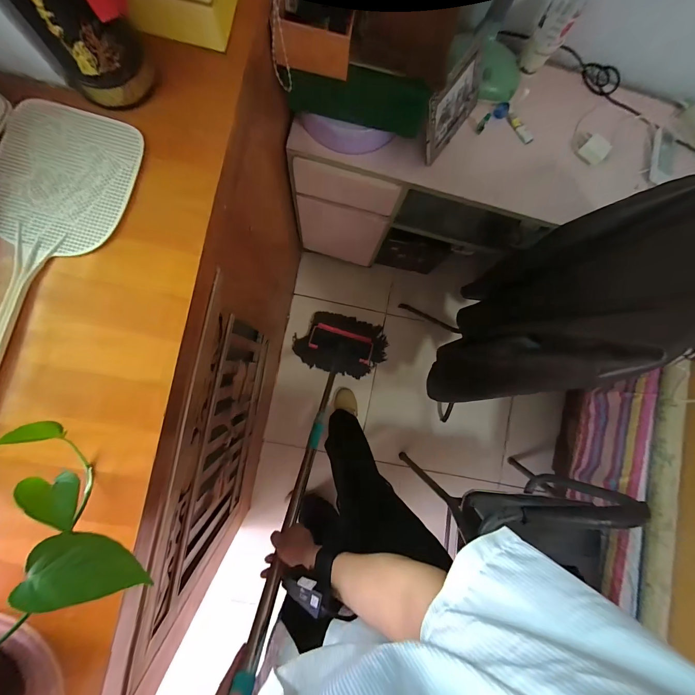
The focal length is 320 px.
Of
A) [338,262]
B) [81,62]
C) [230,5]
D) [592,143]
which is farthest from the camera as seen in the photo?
[338,262]

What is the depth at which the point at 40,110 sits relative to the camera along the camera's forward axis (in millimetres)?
360

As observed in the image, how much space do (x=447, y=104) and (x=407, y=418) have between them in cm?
106.6

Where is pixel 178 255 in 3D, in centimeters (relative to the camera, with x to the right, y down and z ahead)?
(-19.2, -10.5, 35.9)

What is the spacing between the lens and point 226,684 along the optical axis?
406 millimetres

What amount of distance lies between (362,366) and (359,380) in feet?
0.198

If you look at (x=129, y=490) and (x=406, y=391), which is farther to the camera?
(x=406, y=391)

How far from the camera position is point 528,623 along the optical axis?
20.7 cm

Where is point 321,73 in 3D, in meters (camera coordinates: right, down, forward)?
(-0.043, -0.465, 0.534)

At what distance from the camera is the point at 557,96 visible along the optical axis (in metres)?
0.751

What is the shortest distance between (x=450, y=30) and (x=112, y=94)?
1.690 feet

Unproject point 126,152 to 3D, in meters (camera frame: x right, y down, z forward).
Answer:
(-0.252, -0.222, 0.360)

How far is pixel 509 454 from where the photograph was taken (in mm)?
1397

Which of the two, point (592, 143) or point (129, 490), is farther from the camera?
point (592, 143)

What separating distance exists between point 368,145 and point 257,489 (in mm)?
1187

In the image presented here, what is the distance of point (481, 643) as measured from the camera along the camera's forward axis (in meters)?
0.201

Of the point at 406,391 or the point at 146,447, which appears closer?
the point at 146,447

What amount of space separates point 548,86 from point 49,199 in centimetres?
100.8

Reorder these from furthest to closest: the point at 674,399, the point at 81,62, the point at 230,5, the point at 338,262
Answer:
the point at 338,262 → the point at 674,399 → the point at 230,5 → the point at 81,62

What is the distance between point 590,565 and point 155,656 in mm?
1170

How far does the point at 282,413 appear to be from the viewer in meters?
1.292

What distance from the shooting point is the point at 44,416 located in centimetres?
34.0

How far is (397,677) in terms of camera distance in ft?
0.710
